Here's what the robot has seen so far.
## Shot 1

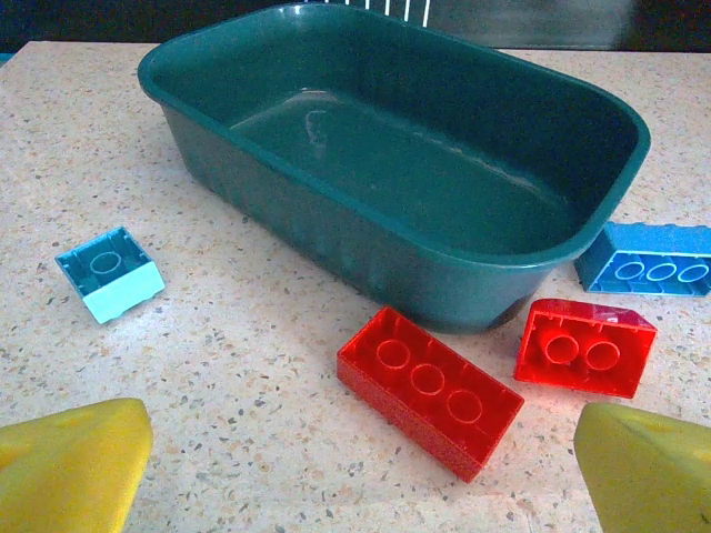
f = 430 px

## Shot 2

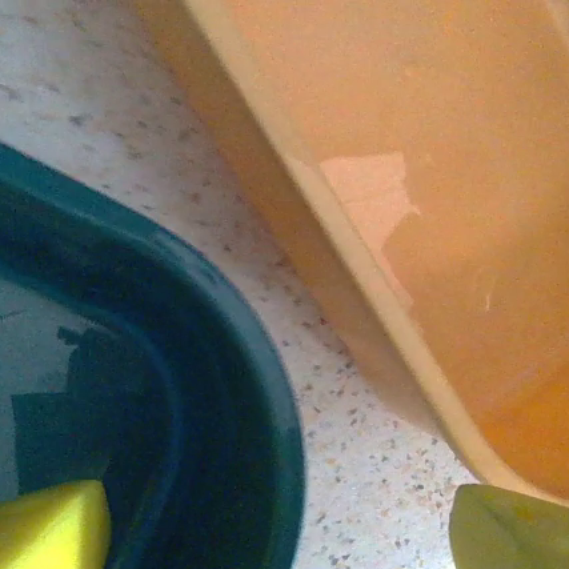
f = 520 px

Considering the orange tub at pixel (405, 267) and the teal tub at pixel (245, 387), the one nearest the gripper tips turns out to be the teal tub.
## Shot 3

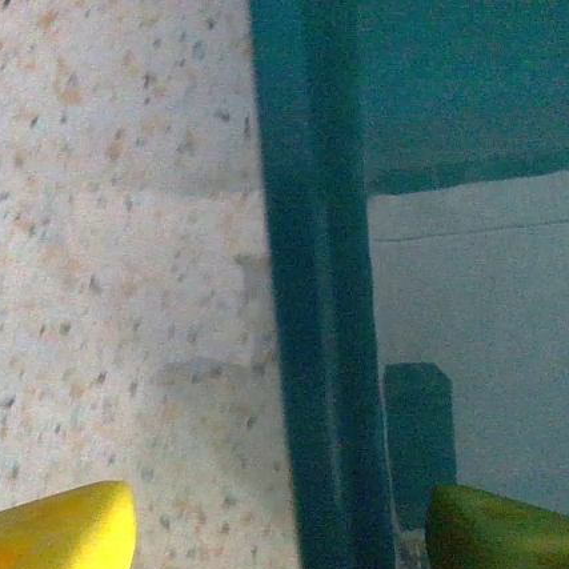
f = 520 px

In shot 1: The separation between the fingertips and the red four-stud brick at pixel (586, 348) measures 11.1 centimetres.
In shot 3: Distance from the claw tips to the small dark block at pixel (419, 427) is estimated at 4.1 centimetres.
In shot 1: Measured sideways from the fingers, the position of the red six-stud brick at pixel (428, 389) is 2.4 centimetres right.
